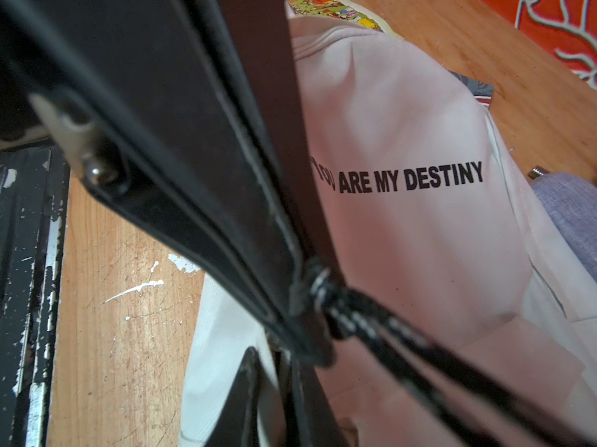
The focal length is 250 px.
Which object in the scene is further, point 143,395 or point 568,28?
point 568,28

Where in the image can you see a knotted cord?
(352, 306)

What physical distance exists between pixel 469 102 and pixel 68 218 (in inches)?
15.52

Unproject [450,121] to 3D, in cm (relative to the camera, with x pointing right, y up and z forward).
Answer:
(12.7, 8.2, 22.5)

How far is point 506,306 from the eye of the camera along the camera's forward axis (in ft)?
0.727

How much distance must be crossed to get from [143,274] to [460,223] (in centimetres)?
28.1

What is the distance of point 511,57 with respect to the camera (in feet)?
1.387

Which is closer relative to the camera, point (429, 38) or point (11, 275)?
point (11, 275)

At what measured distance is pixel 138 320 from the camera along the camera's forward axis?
8.06 inches

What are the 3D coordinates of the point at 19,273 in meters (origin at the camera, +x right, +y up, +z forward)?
(-0.261, -0.044, 0.211)

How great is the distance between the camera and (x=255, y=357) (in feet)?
0.257

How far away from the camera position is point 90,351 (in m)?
0.191

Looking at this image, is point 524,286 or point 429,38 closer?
point 524,286

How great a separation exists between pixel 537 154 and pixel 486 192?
175mm

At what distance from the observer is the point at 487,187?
0.229 metres

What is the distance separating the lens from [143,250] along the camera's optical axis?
0.757 ft

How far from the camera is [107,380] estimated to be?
0.185 metres

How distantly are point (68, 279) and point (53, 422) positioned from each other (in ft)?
0.336
